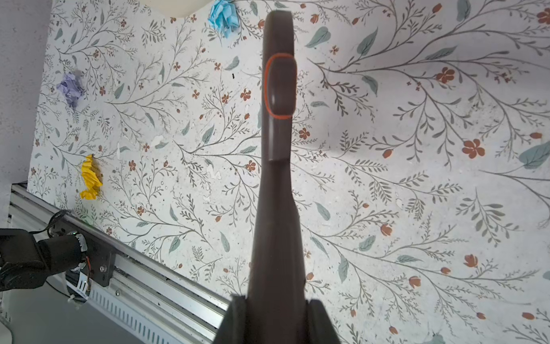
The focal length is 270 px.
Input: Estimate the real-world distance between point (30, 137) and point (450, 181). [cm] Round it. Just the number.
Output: 91
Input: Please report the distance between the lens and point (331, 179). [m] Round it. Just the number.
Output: 0.33
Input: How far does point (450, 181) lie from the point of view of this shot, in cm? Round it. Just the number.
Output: 28
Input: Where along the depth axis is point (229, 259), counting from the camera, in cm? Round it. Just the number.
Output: 40
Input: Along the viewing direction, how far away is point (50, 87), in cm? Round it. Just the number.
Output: 61
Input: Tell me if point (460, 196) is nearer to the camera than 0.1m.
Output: no
